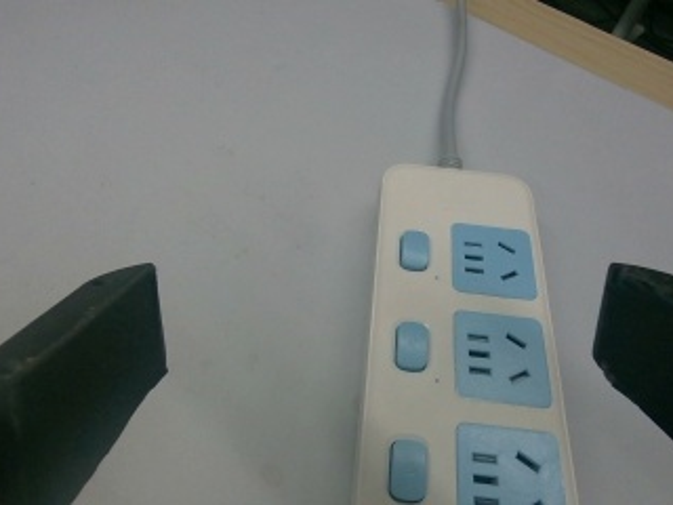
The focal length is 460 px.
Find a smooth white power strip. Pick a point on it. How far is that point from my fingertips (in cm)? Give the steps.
Where the fingertips would meet: at (374, 278), depth ≈ 11.2 cm
Smooth white power strip: at (465, 337), depth ≈ 17.2 cm
Forward = object depth - fingertip depth = 17.2 - 11.2 = 6.0 cm
Right of the fingertips ≈ 3.9 cm
Down from the fingertips ≈ 2.6 cm
Straight-line distance = √(forward² + right² + down²) = √(6.0² + 3.9² + 2.6²) = 7.6 cm
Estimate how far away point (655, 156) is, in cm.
26.9
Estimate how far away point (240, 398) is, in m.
0.18
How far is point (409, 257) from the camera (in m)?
0.19
